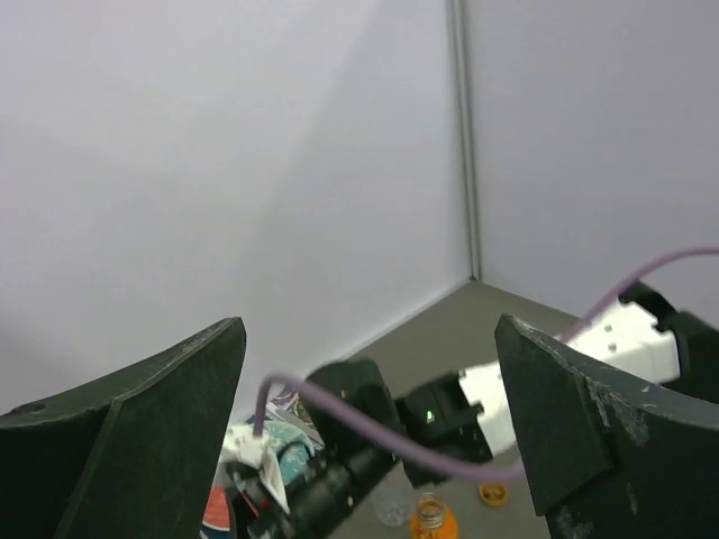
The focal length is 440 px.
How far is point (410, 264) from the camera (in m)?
1.133
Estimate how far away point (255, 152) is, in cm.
81.3
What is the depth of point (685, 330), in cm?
35.1
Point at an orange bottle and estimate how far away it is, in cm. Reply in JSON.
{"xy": [433, 521], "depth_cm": 54.9}
